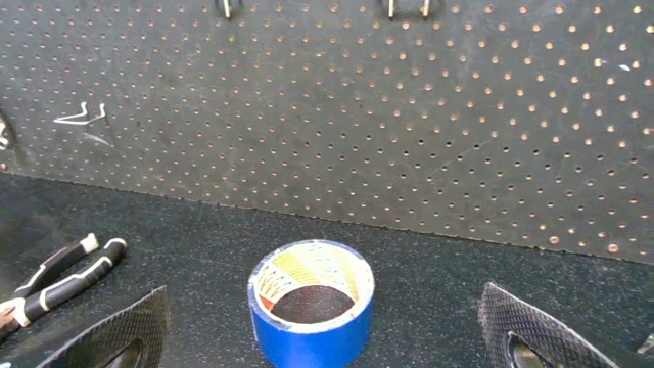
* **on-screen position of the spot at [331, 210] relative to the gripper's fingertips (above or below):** Above
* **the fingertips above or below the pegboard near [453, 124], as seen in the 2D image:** Below
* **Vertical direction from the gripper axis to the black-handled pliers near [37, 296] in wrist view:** Down
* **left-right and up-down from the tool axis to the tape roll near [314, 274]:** Left by 13 millimeters / down by 131 millimeters
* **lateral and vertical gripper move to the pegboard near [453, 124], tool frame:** Right by 114 millimeters / down by 22 millimeters
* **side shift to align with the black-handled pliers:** Left by 247 millimeters
